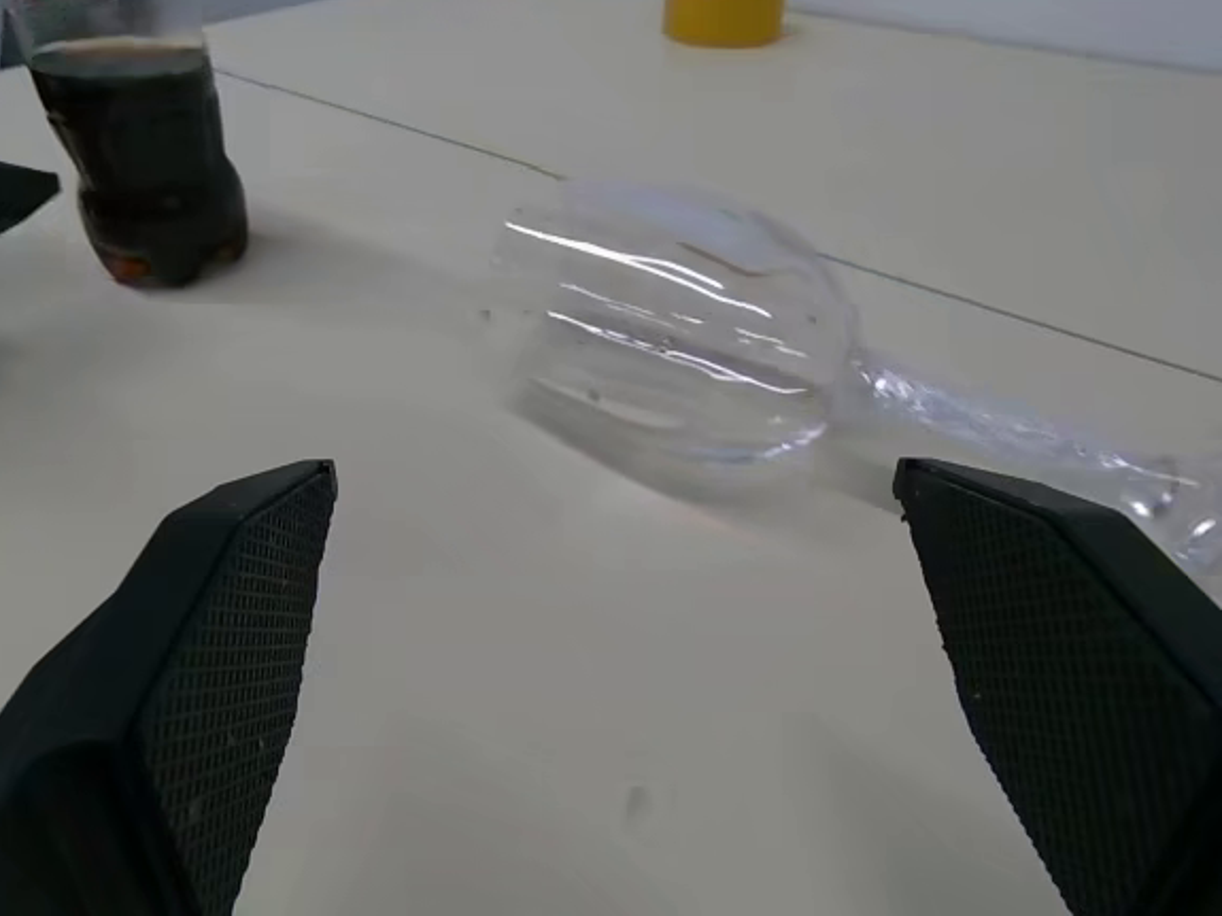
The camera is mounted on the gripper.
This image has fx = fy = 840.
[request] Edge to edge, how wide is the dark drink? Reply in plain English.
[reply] Somewhere near 5.1 centimetres.
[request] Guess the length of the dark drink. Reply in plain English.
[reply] Around 8.9 centimetres long.
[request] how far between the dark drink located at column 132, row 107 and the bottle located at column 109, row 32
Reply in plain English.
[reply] It comes to 2.4 centimetres.
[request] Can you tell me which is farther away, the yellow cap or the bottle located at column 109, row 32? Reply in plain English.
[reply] That would be the yellow cap.
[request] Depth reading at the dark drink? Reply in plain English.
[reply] Maybe 28.3 centimetres.
